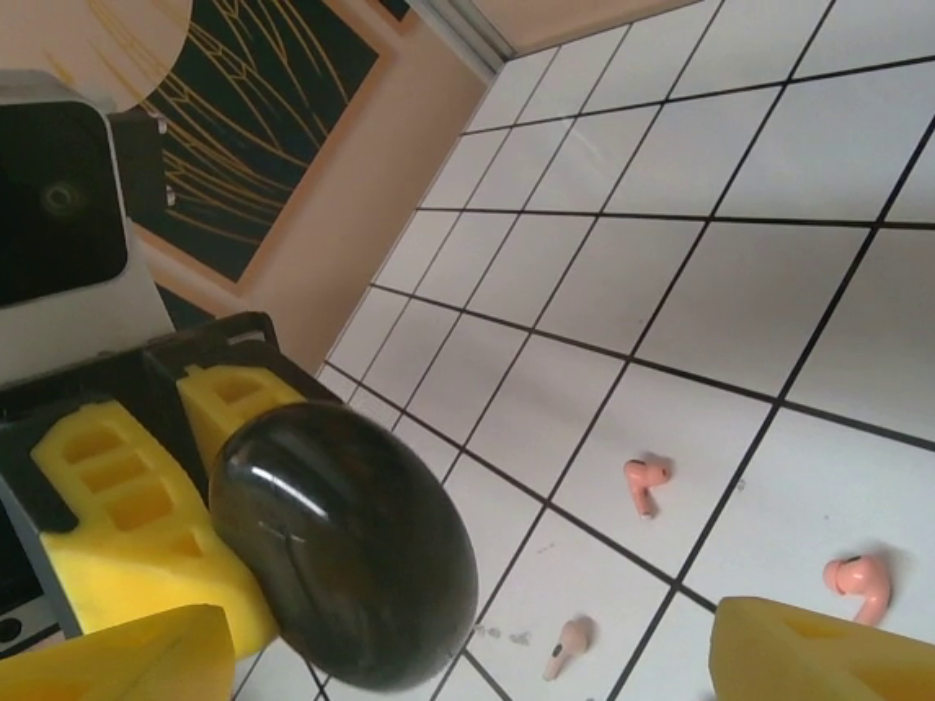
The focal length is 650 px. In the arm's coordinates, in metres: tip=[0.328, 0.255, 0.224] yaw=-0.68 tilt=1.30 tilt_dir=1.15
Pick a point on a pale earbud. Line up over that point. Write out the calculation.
Pale earbud: at (857, 574)
Spot straight below the gripper: (470, 635)
Gap right in the picture ~ 0.016 m
Gap up in the picture ~ 0.075 m
Picture right, in the arm's axes = (cos(yaw), sin(yaw)) = (cos(-0.68), sin(-0.68)) = (0.778, -0.629)
Picture up, in the arm's axes = (-sin(yaw), cos(yaw)) = (0.629, 0.778)
Move = gap right * picture right + gap up * picture up = 0.016 * (0.778, -0.629) + 0.075 * (0.629, 0.778) = (0.060, 0.048) m
Goal = tip + move = (0.328, 0.255) + (0.060, 0.048) = (0.388, 0.303) m
Length of the move = sqrt(0.060**2 + 0.048**2) = 0.077 m
Lined up to begin with (within 0.02 m)? 0.077 >= 0.02, so no
